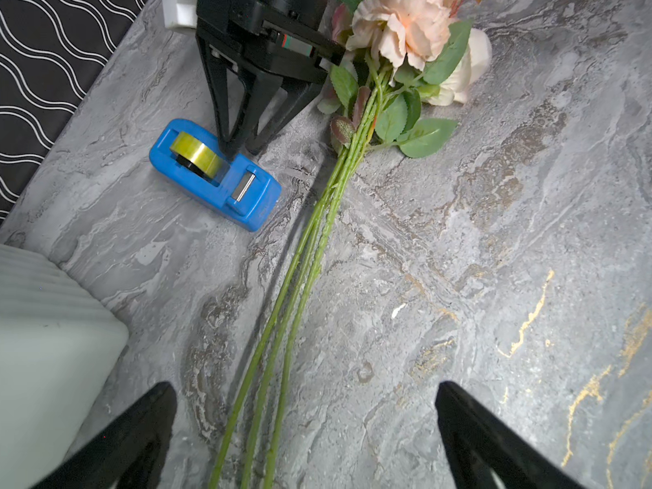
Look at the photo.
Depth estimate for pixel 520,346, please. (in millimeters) 205 millimeters
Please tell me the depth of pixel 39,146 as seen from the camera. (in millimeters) 335 millimeters
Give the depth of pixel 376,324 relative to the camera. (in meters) 0.222 meters
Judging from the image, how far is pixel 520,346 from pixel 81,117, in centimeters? 50.9 centimeters
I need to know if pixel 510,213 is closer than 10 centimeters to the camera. No
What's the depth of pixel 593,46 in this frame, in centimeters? 23.7 centimeters
